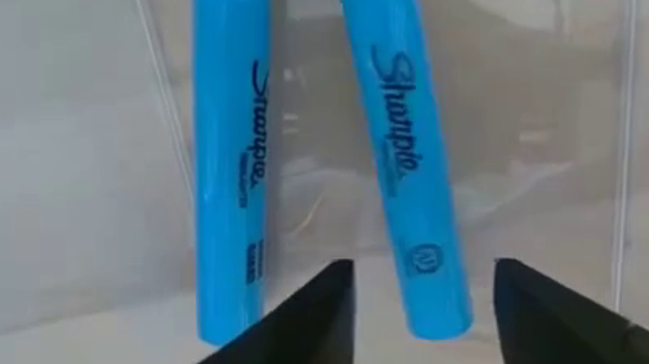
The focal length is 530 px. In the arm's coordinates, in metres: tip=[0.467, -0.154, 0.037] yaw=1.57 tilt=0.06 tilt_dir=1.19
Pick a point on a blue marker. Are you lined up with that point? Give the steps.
Blue marker: at (397, 135)
Where the gripper would land: (422, 256)
Error right in the image: about -0.006 m
Error up in the image: about 0.028 m
Image right, in the arm's axes = (cos(yaw), sin(yaw)) = (cos(1.57), sin(1.57)) = (0.001, 1.000)
Image up, in the arm's axes = (-sin(yaw), cos(yaw)) = (-1.000, 0.001)
Move = error right * image right + error up * image up = -0.006 * (0.001, 1.000) + 0.028 * (-1.000, 0.001) = (-0.028, -0.006) m
New position = tip + move = (0.467, -0.154) + (-0.028, -0.006) = (0.439, -0.160) m
Distance to move = sqrt((-0.028)^2 + (-0.006)^2) = 0.029 m
Lined up (within 0.02 m)? 0.029 >= 0.02, so no
